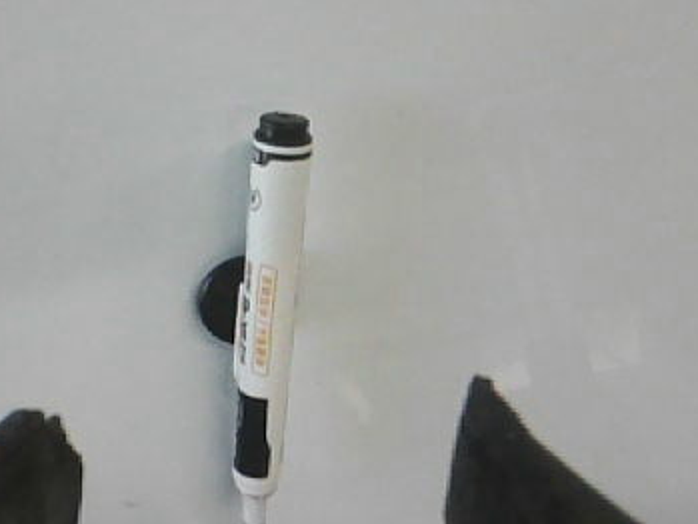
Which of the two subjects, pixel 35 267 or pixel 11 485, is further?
pixel 35 267

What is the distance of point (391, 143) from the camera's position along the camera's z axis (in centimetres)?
27.7

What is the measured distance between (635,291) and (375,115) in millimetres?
105

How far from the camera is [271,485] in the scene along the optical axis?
29.2 cm

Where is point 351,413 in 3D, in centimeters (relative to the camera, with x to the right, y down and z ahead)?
(0.1, 4.8, 31.6)

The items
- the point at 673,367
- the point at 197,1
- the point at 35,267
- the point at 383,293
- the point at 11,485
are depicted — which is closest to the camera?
the point at 11,485

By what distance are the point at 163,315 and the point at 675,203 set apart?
0.156 meters

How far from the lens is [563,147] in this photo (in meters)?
0.288

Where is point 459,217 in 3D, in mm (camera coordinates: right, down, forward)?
(32, -13, 292)

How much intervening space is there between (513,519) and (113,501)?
0.234m

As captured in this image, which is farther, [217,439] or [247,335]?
[217,439]

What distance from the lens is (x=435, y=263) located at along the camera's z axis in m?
0.297

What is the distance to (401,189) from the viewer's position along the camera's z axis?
0.930 ft

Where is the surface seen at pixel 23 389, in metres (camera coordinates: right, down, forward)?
(-0.097, 0.038, 0.287)

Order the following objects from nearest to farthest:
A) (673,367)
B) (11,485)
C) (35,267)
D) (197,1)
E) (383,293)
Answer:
(11,485)
(197,1)
(35,267)
(383,293)
(673,367)

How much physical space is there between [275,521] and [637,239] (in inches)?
5.80

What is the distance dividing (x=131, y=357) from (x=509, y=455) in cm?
19.8

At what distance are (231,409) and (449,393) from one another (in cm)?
7.1

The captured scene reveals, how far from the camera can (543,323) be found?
0.315 metres

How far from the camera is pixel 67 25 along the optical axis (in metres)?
0.243

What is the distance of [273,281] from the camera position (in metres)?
0.264

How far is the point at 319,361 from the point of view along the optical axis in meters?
0.305

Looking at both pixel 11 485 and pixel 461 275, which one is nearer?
pixel 11 485
